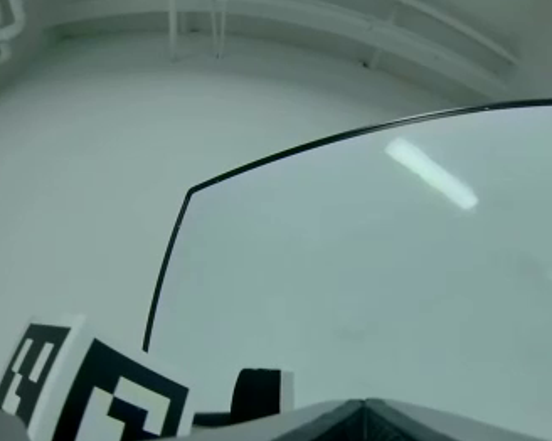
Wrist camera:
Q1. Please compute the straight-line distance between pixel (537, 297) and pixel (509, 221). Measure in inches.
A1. Best guess: 3.9 in.

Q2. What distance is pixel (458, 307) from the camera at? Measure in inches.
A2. Pixel (458, 307) sits about 7.8 in away.

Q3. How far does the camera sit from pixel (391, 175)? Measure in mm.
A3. Somewhere near 342 mm.

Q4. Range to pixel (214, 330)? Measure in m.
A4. It's roughly 0.361 m from the lens.

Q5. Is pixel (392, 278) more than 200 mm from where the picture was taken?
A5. Yes

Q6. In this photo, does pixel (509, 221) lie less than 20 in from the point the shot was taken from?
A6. Yes

